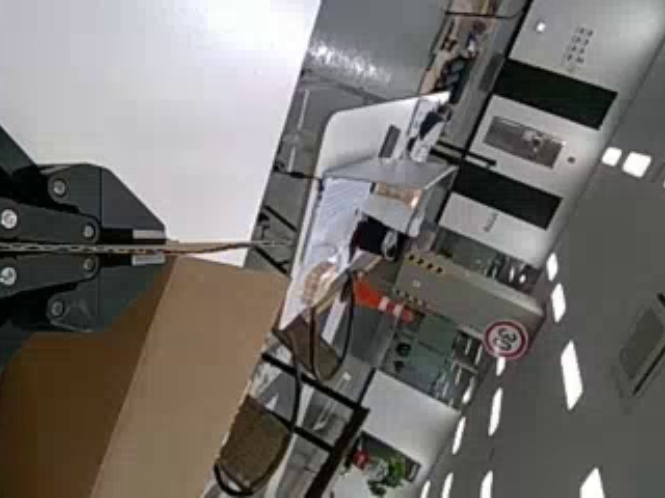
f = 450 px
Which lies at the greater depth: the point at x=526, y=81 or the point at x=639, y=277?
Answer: I'd go with the point at x=526, y=81.
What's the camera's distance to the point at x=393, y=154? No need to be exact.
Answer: The camera is 1.5m from the point at x=393, y=154.
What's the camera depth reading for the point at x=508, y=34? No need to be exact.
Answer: The depth is 9.2m.
